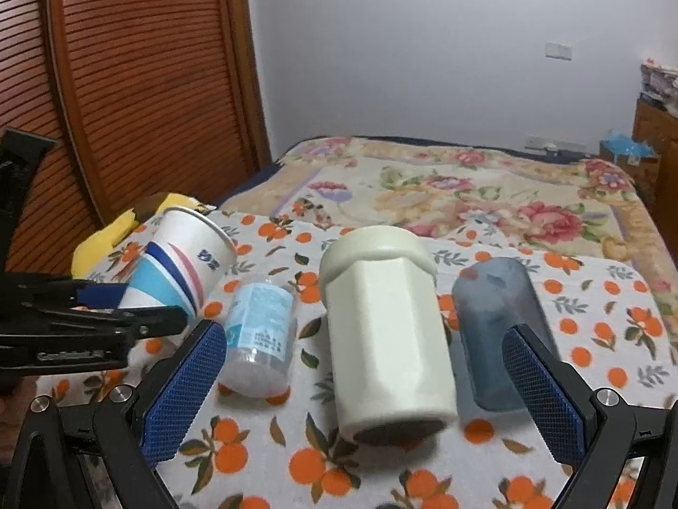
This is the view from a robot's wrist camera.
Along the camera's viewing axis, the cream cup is 0.177 m out.
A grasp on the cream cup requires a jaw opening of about 0.070 m.
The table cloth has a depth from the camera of 0.146 m.
